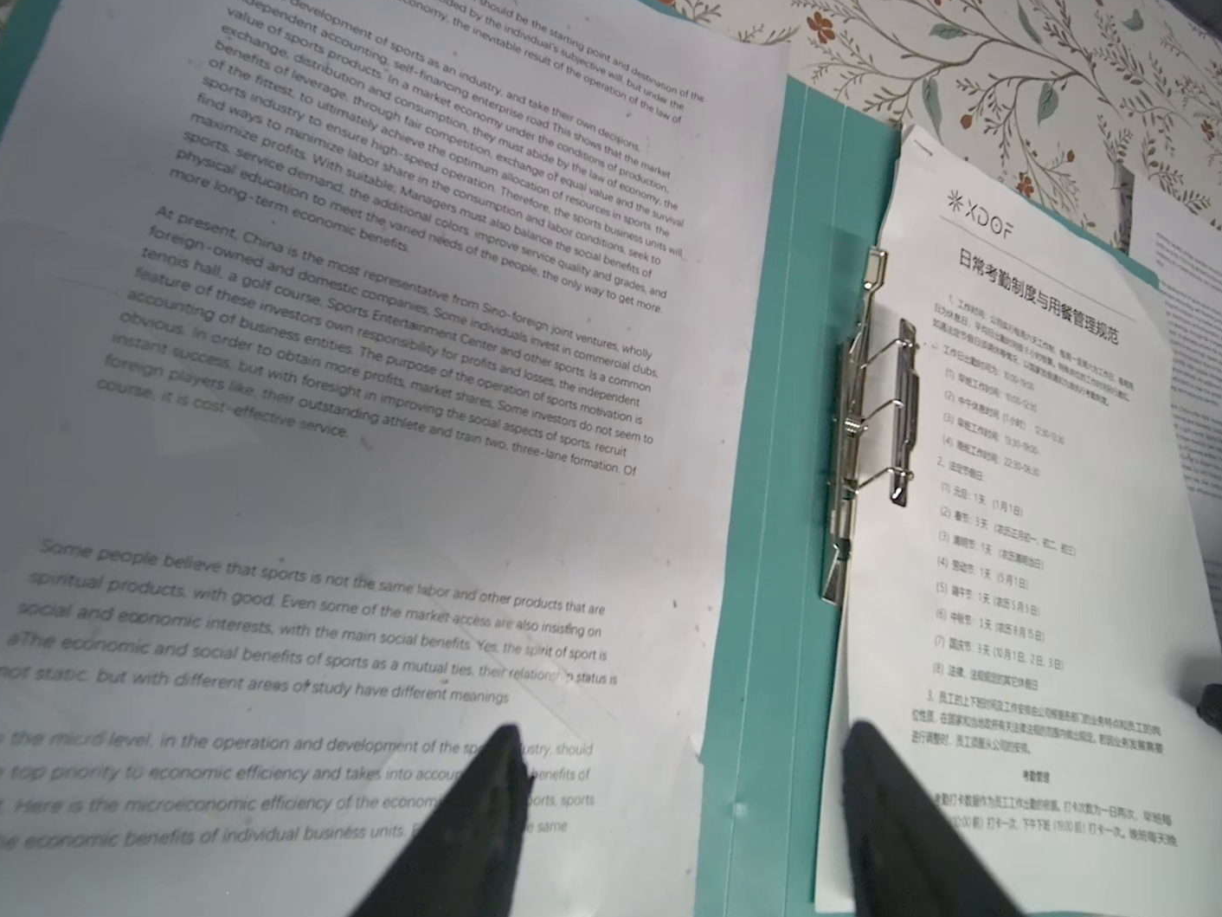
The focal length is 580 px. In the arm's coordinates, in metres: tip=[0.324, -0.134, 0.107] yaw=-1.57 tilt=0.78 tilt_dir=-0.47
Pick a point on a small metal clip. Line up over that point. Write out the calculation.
Small metal clip: pixel (905, 415)
Where the gripper would land: (554, 669)
Gap right in the picture ≈ 0.126 m
Gap up in the picture ≈ 0.080 m
Picture right, in the arm's axes = (cos(yaw), sin(yaw)) = (cos(-1.57), sin(-1.57)) = (0.001, -1.000)
Picture up, in the arm's axes = (-sin(yaw), cos(yaw)) = (1.000, 0.001)
Move = gap right × picture right + gap up × picture up = 0.126 × (0.001, -1.000) + 0.080 × (1.000, 0.001) = (0.080, -0.126) m
Goal = tip + move = (0.324, -0.134) + (0.080, -0.126) = (0.404, -0.260) m
Length of the move = √(0.080² + (-0.126)²) = 0.149 m
Lined up before the move (within 0.02 m)? 0.149 ≥ 0.02, so no
